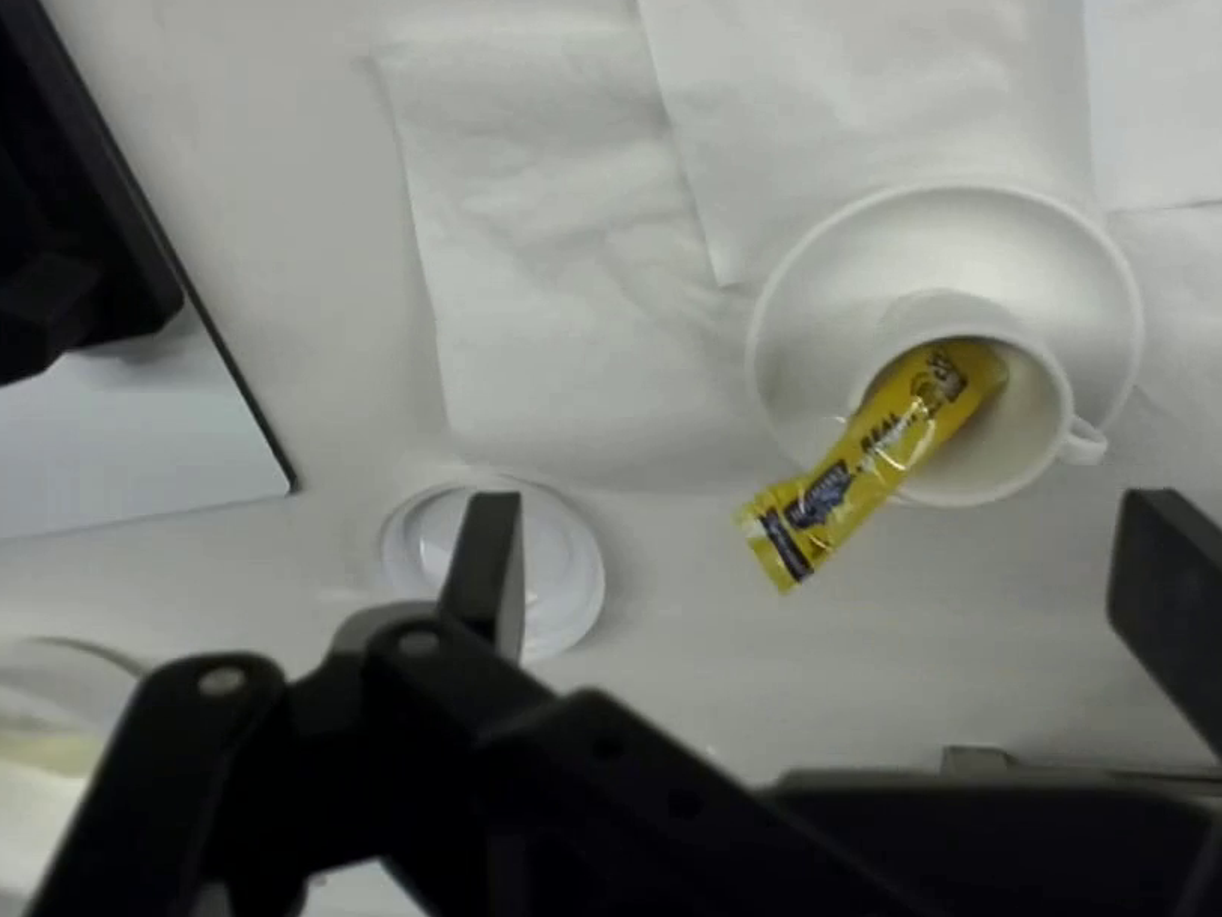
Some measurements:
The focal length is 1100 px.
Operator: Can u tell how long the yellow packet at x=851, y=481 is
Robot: 9.4 cm
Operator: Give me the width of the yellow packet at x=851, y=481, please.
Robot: 2.4 cm
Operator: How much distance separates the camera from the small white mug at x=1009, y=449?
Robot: 33.3 cm
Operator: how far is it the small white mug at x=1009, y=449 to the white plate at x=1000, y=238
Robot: 6.5 cm
